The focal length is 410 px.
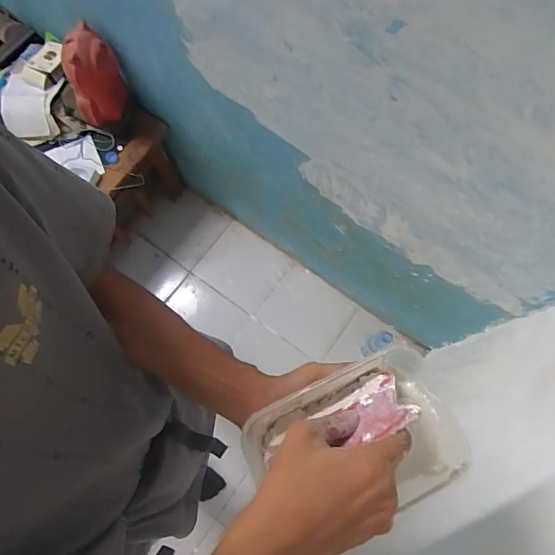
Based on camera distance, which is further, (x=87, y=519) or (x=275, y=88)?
(x=275, y=88)

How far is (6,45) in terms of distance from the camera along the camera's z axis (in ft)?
4.411

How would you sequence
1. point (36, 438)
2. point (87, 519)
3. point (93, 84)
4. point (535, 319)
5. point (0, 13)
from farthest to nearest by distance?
point (0, 13)
point (93, 84)
point (535, 319)
point (87, 519)
point (36, 438)

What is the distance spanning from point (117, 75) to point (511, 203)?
3.449 ft

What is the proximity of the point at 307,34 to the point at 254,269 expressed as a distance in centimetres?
105.6

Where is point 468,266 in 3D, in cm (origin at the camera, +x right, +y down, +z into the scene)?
(43.6, -2.4, 94.4)

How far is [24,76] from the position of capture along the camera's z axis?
1255mm

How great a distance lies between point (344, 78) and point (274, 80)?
0.172m

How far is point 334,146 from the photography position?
0.879 m

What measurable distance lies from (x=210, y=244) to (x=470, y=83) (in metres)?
1.205

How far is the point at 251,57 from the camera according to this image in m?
0.800

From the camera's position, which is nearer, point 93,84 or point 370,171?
point 370,171

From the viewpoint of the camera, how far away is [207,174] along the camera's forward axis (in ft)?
4.666

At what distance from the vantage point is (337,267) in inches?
58.58

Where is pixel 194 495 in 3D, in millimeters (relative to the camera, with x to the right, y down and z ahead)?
(-128, 337, 636)

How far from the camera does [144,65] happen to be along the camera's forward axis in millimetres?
1109

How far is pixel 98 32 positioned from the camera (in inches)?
42.89

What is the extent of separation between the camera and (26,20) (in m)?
1.283

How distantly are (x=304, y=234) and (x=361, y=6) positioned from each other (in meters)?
0.871

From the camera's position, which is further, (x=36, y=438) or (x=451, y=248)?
(x=451, y=248)

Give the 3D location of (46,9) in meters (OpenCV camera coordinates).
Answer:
(-0.655, -0.760, 1.171)

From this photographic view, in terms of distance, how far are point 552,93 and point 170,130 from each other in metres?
1.088

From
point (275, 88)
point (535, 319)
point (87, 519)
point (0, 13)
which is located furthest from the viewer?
point (0, 13)
